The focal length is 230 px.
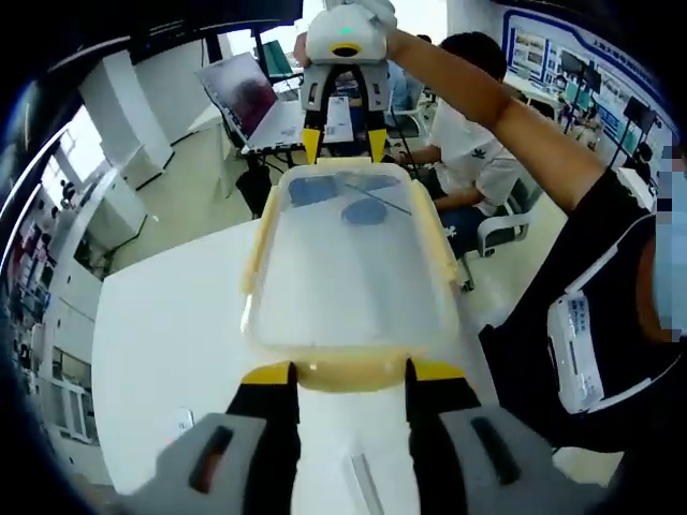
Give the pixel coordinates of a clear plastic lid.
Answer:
(349, 258)

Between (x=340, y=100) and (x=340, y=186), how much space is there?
58.2 cm

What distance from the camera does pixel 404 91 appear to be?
116.7cm

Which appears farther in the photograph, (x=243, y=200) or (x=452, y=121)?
(x=243, y=200)

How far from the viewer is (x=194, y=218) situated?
1.739m

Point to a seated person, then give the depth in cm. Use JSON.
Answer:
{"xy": [457, 146], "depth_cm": 71.1}

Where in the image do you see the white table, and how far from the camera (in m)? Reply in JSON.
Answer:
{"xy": [161, 322], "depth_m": 0.401}

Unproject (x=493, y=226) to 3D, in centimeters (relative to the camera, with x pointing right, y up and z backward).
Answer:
(49.3, 10.0, -65.4)

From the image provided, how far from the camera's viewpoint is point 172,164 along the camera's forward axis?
2.627 metres

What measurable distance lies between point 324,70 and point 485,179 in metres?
0.721

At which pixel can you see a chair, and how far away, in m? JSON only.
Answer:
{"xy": [515, 204], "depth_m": 0.782}

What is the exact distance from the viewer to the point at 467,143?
0.661m

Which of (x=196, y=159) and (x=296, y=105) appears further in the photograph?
(x=196, y=159)

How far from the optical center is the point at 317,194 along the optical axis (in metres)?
0.228

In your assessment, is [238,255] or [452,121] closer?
[238,255]

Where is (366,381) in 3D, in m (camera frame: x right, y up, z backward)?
(0.010, -0.067, -0.108)

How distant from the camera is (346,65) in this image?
186 millimetres

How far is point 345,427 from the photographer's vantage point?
0.919 ft

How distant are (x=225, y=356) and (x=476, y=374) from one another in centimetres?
45.3

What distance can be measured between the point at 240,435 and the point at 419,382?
0.233ft

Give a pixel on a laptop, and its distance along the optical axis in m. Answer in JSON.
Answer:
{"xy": [252, 91], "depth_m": 0.469}

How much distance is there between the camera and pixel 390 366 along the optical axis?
108mm
